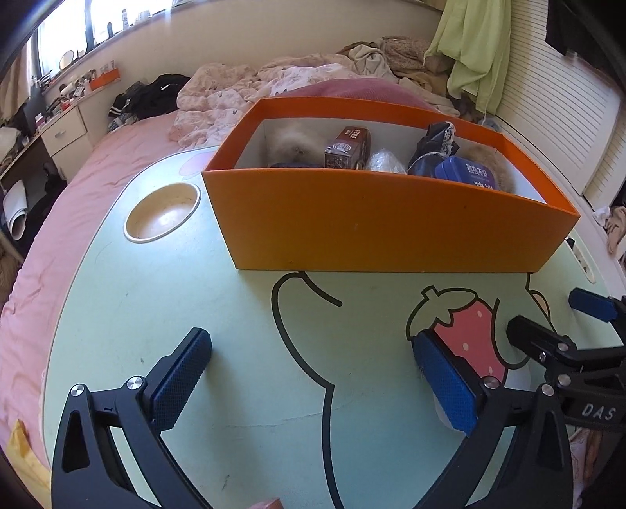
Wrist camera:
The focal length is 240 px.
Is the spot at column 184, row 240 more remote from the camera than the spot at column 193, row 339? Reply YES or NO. YES.
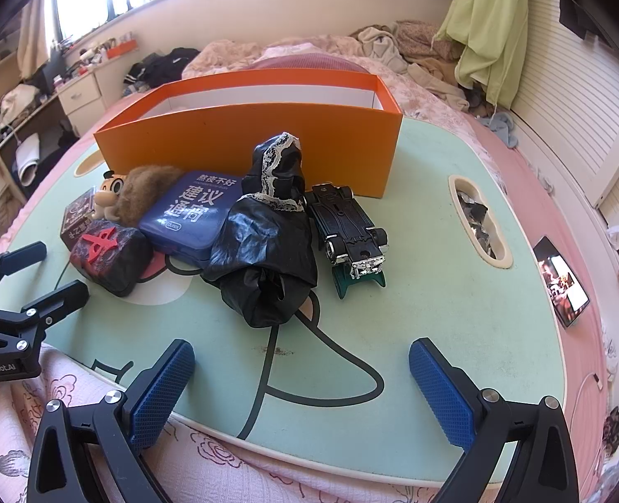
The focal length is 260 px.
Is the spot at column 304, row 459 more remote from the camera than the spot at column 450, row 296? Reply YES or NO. NO.
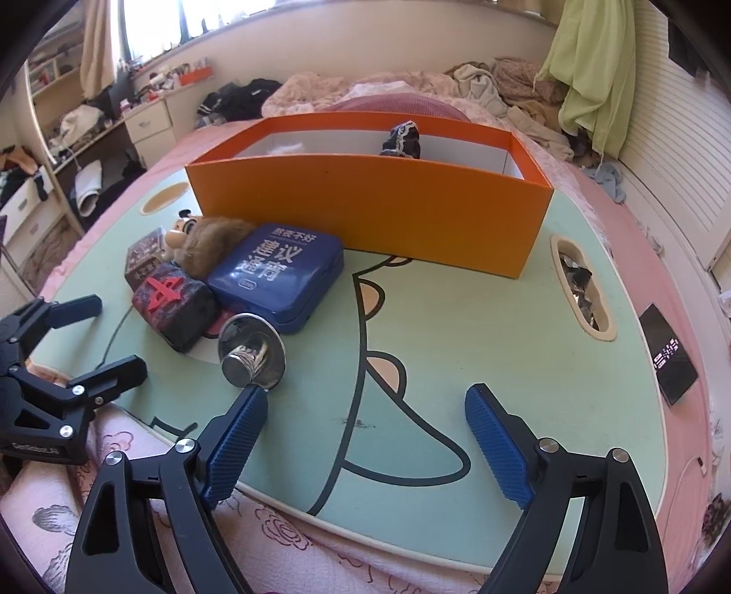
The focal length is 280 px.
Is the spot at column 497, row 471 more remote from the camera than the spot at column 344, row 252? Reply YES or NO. NO.
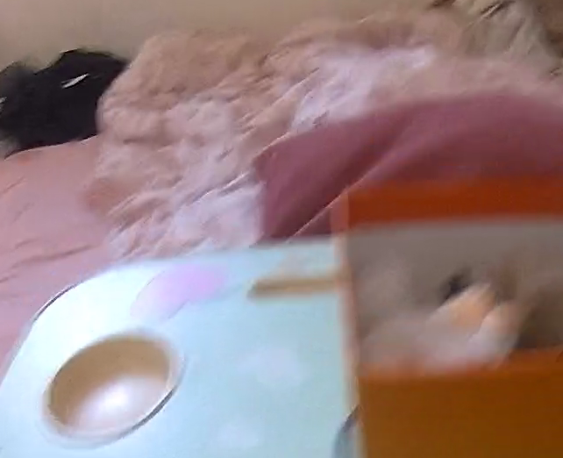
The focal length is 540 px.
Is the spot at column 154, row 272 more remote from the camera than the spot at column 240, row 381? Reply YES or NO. YES.
